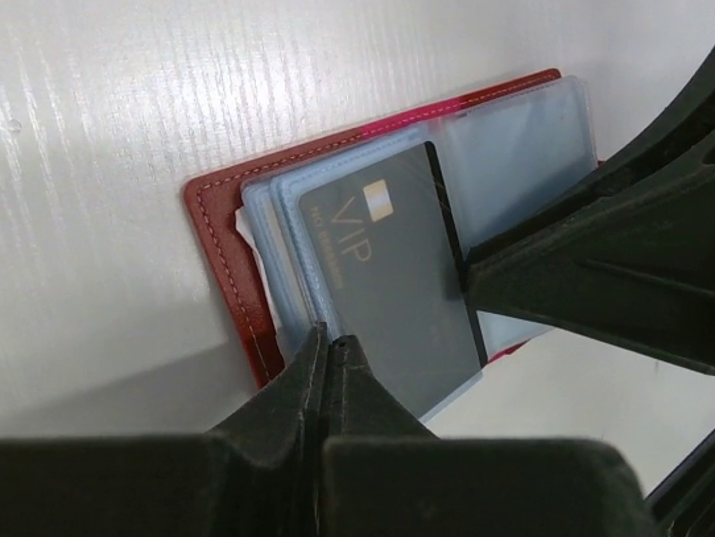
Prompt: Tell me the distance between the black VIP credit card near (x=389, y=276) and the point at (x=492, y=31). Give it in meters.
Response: 0.106

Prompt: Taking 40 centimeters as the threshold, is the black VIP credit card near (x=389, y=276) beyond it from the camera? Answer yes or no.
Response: no

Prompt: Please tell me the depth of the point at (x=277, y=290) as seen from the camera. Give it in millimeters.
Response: 144

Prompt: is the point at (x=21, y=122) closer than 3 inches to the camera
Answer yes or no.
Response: no

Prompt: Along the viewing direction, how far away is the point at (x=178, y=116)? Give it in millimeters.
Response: 134

